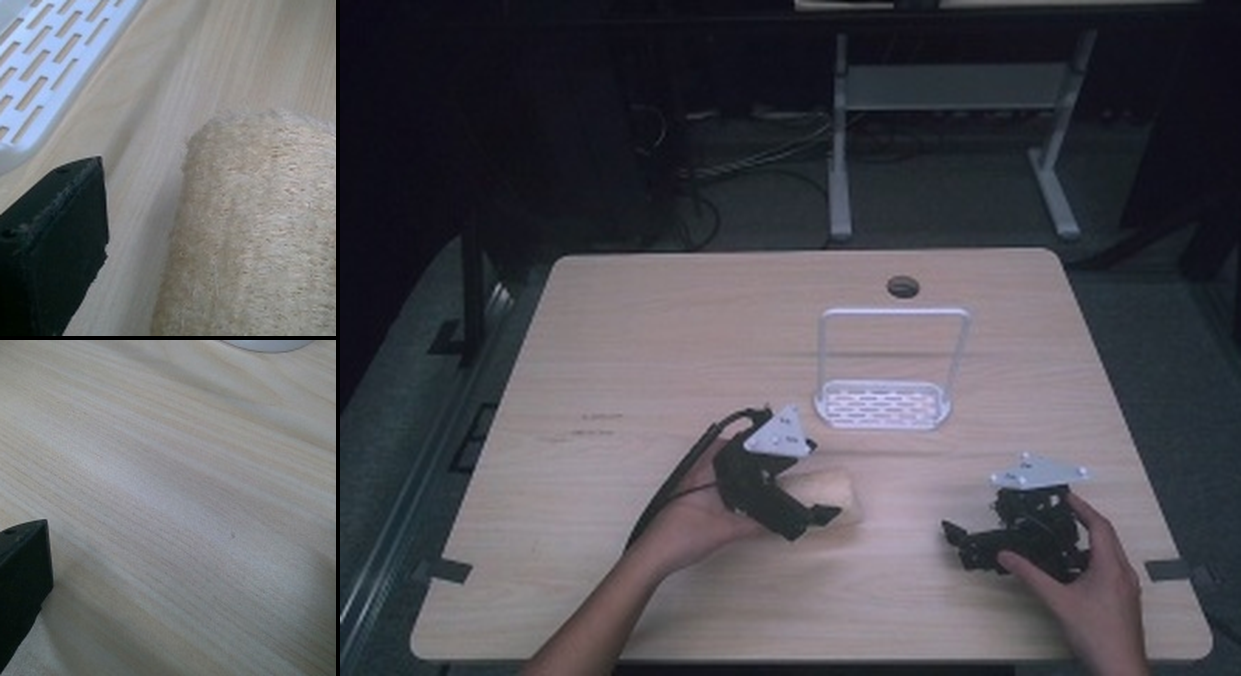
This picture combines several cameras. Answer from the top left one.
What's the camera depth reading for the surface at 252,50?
20.4cm
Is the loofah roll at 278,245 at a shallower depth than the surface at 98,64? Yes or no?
yes
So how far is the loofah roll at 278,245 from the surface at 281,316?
1.6cm
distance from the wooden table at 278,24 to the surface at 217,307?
17.2cm
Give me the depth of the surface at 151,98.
19.5cm
